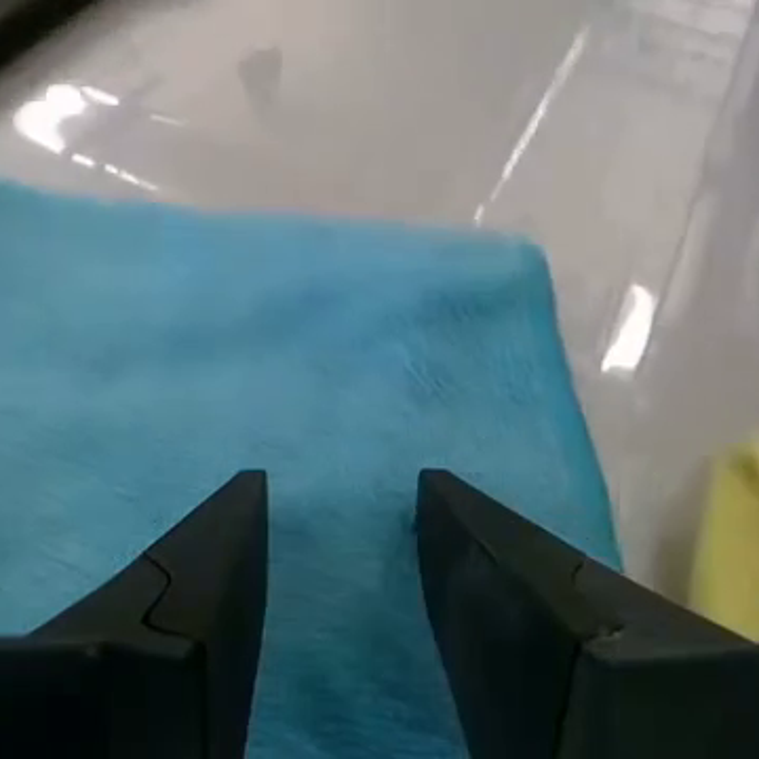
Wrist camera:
What's the left/right, up/down, in/out move that gets the jaws onto the cloth @ (135, 361)?
=> 41 mm to the left, 13 mm up, 35 mm forward
